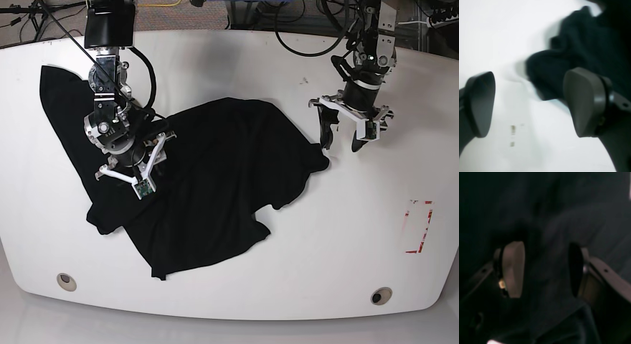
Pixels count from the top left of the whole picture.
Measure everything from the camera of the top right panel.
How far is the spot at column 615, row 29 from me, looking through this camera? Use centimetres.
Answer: 24.7 centimetres
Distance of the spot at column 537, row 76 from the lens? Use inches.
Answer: 7.8 inches
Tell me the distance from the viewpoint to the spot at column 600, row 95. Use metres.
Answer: 0.077 metres
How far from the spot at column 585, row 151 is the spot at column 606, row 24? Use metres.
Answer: 0.196 metres
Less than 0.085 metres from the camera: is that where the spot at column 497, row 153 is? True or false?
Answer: false
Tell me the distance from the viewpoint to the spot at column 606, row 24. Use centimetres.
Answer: 25.2 centimetres
